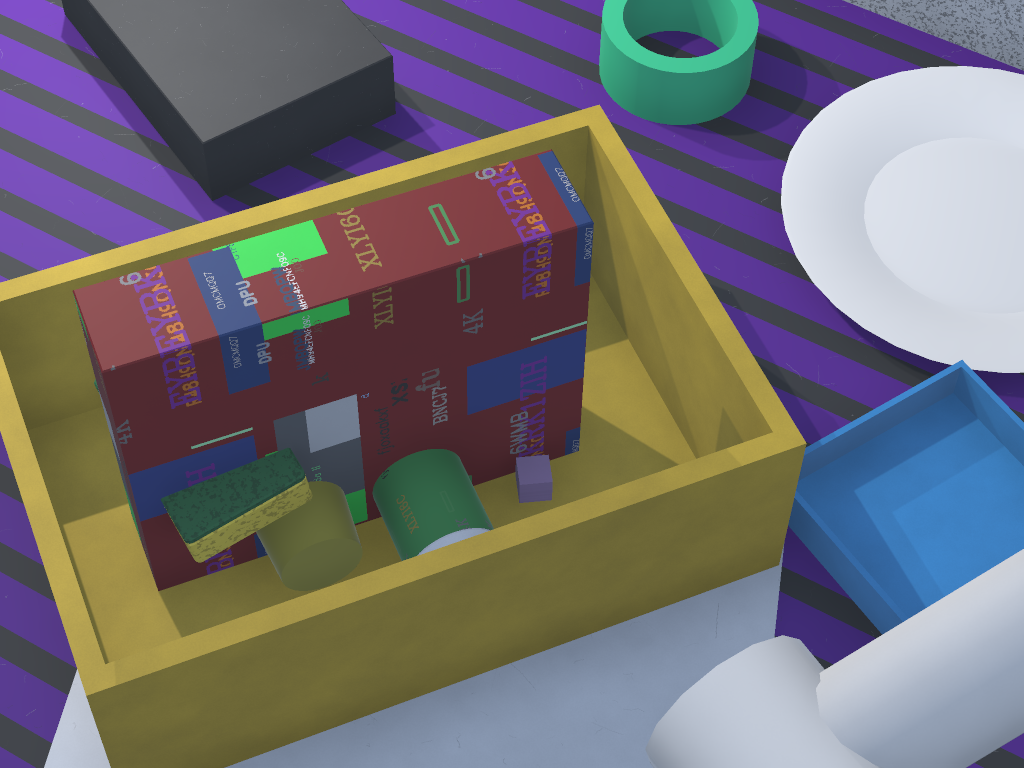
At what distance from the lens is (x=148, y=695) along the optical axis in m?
0.959

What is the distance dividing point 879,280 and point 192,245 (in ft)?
1.396

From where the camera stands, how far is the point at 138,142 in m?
1.311

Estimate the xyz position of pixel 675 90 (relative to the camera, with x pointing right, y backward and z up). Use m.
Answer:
(0.106, -1.300, 0.191)

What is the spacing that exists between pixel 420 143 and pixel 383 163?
0.030 m

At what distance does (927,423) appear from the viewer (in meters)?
1.180

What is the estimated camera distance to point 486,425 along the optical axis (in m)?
1.105

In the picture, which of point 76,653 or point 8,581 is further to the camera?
point 8,581

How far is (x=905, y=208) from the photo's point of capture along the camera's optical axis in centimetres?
127.9

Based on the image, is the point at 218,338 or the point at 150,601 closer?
the point at 218,338

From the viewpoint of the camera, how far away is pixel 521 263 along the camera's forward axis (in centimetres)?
100.4

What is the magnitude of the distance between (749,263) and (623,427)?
154 mm

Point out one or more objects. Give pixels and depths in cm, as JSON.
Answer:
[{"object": "tray", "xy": [915, 495], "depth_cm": 115.0}, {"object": "box", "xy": [350, 347], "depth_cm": 100.2}]

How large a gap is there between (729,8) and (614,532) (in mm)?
463

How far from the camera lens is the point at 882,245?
1.260 metres

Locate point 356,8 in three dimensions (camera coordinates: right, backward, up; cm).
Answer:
(-10.8, -138.9, 26.1)

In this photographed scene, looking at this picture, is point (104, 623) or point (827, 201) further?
point (827, 201)

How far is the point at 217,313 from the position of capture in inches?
37.93
